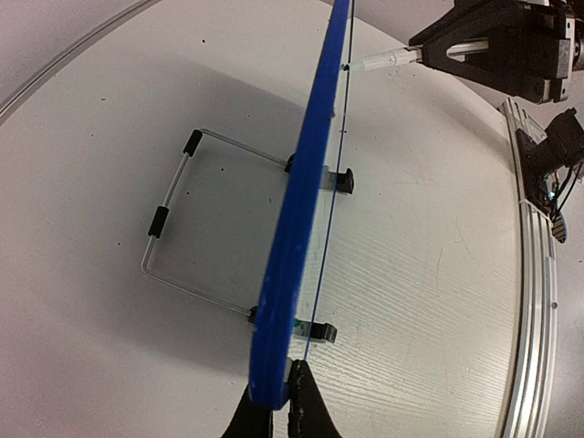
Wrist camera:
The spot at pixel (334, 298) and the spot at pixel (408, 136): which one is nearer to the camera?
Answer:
The spot at pixel (334, 298) is in front.
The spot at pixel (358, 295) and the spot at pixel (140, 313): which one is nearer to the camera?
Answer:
The spot at pixel (140, 313) is in front.
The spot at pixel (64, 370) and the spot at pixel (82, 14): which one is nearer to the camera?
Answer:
The spot at pixel (64, 370) is in front.
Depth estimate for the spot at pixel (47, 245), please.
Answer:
221 mm or so.
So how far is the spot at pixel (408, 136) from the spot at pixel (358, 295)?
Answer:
The distance is about 246 mm.
